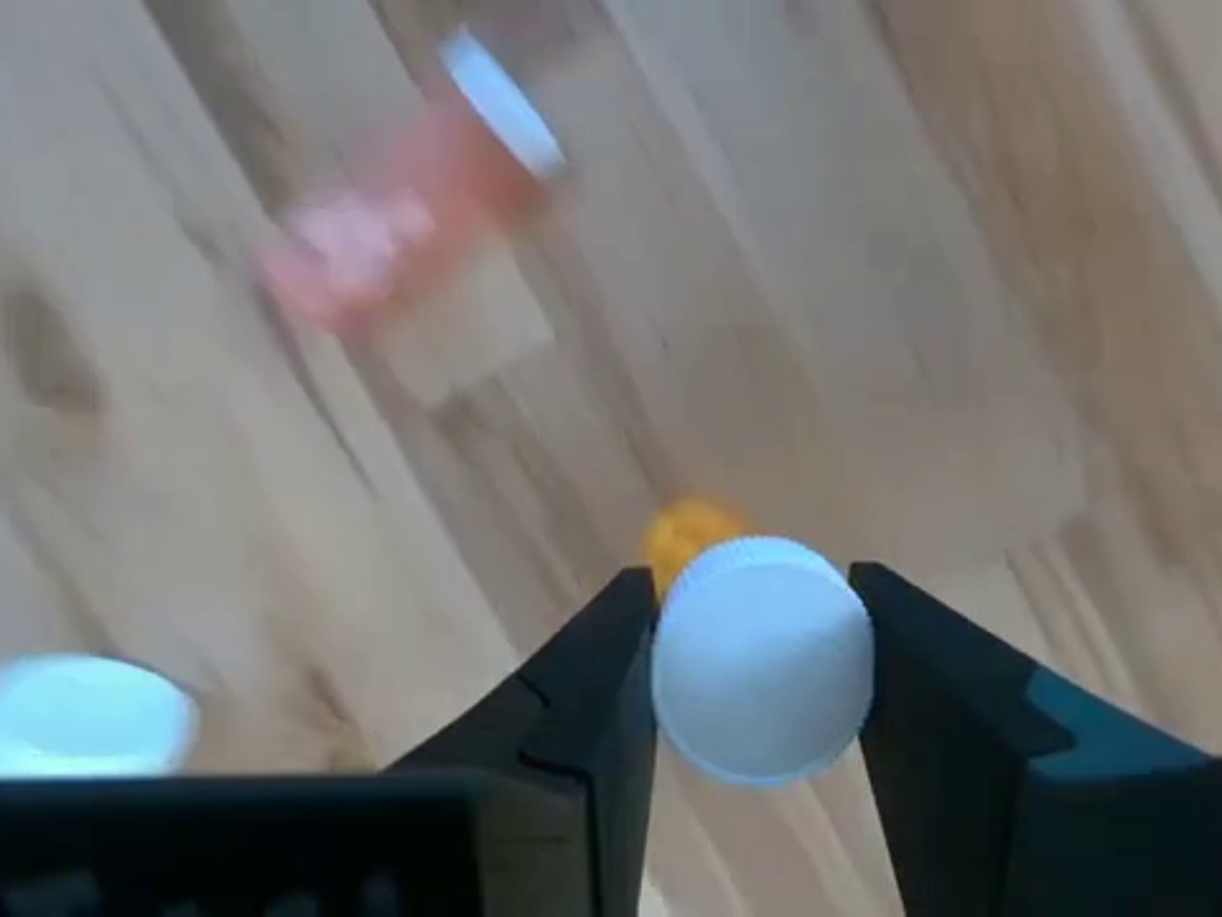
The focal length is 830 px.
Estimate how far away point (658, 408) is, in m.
0.180
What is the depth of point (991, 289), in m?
0.172
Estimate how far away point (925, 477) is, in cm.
17.7
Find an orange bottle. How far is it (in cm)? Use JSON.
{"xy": [388, 227], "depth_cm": 18.1}
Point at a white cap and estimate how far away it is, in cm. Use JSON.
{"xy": [759, 653], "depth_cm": 9.1}
